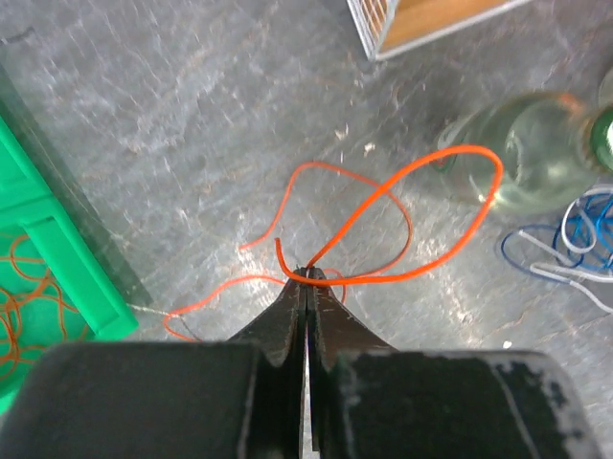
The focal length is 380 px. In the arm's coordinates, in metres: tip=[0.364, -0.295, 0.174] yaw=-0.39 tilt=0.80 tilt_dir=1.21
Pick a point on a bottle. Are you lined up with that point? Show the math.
Bottle: pixel (552, 143)
Going straight down, the gripper lands at: (313, 240)
Error right in the picture ≈ 0.105 m
Error up in the picture ≈ 0.055 m
Picture right, in the arm's axes = (cos(yaw), sin(yaw)) = (cos(-0.39), sin(-0.39)) = (0.925, -0.380)
Picture up, in the arm's axes = (-sin(yaw), cos(yaw)) = (0.380, 0.925)
Move = error right * picture right + error up * picture up = 0.105 * (0.925, -0.380) + 0.055 * (0.380, 0.925) = (0.118, 0.011) m
New position = tip + move = (0.364, -0.295) + (0.118, 0.011) = (0.482, -0.284) m
Distance to move = sqrt(0.118^2 + 0.011^2) = 0.119 m
Lined up (within 0.02 m)? 0.119 >= 0.02, so no
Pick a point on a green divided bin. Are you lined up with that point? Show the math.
Green divided bin: pixel (43, 248)
Going straight down, the gripper lands at: (313, 240)
Error right in the picture ≈ -0.194 m
Error up in the picture ≈ -0.001 m
Picture right, in the arm's axes = (cos(yaw), sin(yaw)) = (cos(-0.39), sin(-0.39)) = (0.925, -0.380)
Picture up, in the arm's axes = (-sin(yaw), cos(yaw)) = (0.380, 0.925)
Move = error right * picture right + error up * picture up = -0.194 * (0.925, -0.380) + (-0.001) * (0.380, 0.925) = (-0.180, 0.073) m
New position = tip + move = (0.364, -0.295) + (-0.180, 0.073) = (0.184, -0.222) m
Distance to move = sqrt((-0.180)^2 + 0.073^2) = 0.194 m
Lined up (within 0.02 m)? 0.194 >= 0.02, so no
